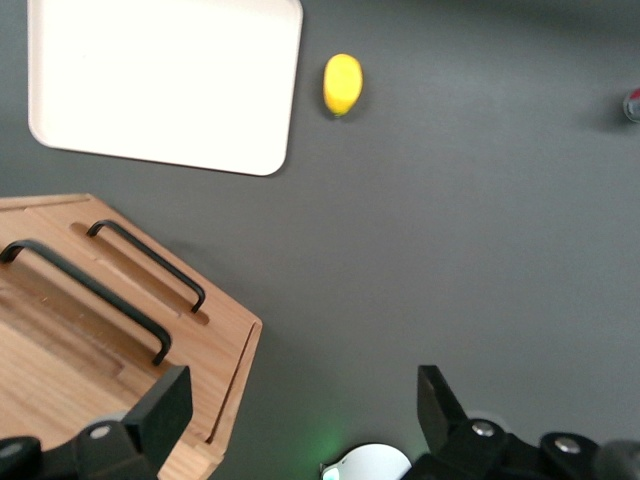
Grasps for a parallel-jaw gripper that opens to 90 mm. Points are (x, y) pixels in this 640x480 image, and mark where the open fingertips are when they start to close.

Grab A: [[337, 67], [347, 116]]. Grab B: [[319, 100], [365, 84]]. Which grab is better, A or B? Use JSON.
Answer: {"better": "B", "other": "finger_hits_object"}

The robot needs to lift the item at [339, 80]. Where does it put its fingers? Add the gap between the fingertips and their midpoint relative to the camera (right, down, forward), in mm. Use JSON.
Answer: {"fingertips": [[317, 87], [365, 87]], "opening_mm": 74, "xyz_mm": [25, -231, 579]}

